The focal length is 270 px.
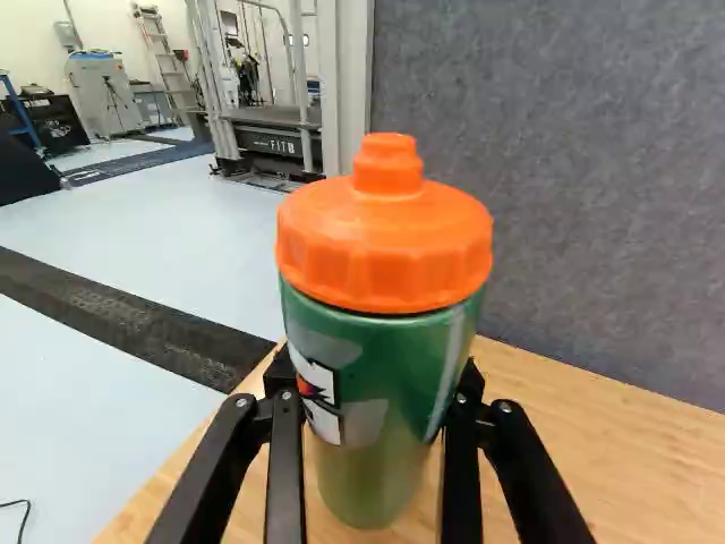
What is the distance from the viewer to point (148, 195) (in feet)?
7.99

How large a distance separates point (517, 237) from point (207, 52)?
9.365 ft

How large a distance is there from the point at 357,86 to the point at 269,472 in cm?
31.5

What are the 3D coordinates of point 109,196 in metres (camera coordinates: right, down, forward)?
(-2.362, -0.787, 2.399)

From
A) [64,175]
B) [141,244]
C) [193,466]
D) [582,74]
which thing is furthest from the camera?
[64,175]

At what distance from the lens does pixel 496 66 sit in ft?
0.70

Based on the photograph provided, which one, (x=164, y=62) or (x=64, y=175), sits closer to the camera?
(x=64, y=175)

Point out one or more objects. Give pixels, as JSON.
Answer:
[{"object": "bottle", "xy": [386, 362]}]

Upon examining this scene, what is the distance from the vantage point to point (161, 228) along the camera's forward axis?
1.95 m

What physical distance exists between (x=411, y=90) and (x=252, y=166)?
2757mm

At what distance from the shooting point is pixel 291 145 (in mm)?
2258

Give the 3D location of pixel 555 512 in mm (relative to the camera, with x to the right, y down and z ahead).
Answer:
(57, 71, 81)

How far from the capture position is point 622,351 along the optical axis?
0.28m

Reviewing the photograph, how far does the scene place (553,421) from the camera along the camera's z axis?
243 millimetres

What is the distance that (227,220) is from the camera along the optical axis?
2093 mm

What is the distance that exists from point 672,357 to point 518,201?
9.03 inches

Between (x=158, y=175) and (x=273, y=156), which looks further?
(x=158, y=175)

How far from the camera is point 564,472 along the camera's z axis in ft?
0.69
